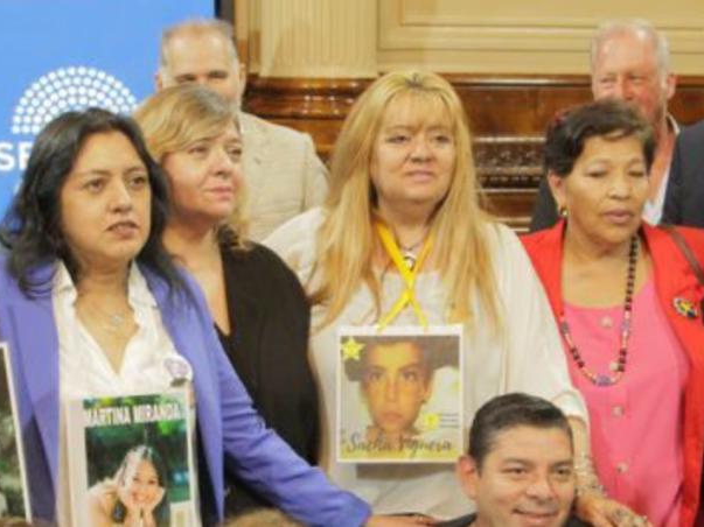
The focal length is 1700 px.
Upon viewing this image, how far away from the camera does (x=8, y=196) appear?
4.89 metres

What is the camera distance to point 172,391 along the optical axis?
8.71ft

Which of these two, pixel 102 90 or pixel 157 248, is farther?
pixel 102 90

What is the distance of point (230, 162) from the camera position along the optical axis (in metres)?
3.13

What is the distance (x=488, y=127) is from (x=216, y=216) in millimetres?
2543

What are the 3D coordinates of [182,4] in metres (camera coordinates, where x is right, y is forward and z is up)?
(-0.51, 5.16, 0.78)

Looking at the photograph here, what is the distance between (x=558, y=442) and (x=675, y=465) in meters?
0.45

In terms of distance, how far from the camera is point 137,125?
113 inches

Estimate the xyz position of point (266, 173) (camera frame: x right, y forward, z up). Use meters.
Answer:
(-0.21, 4.11, 0.22)

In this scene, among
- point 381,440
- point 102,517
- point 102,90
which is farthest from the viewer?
point 102,90

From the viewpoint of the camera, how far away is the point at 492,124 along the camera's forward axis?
5.55m

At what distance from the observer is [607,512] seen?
2.96 m

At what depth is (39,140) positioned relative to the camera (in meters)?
2.78

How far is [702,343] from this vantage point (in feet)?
10.8

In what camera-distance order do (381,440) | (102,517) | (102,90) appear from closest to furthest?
(102,517) < (381,440) < (102,90)

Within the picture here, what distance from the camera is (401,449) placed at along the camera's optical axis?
3.08 meters

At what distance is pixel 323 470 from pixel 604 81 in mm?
1396

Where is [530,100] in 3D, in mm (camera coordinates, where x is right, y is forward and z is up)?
(585, 5572, 533)

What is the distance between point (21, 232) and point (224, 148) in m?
0.49

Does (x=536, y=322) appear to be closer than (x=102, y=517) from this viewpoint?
No

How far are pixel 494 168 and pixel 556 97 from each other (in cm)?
35

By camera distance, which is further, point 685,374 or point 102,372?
point 685,374

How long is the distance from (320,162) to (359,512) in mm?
1455
